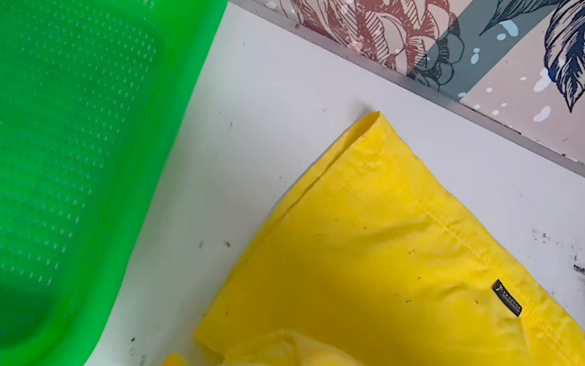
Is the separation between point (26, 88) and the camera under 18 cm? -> Nope
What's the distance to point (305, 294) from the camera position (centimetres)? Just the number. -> 40.7
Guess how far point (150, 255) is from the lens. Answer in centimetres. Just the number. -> 36.5
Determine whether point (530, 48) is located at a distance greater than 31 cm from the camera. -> Yep
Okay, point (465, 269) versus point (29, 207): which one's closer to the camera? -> point (29, 207)
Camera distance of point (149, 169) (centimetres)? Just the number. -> 29.3
